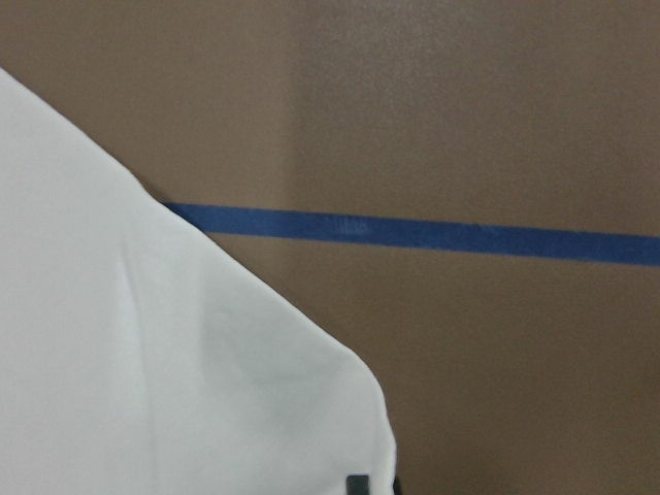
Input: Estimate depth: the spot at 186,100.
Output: 18.0 centimeters
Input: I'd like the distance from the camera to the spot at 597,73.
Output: 16.7 centimeters
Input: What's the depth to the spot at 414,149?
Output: 17.2 centimeters
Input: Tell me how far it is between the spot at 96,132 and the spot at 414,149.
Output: 12.1 centimeters
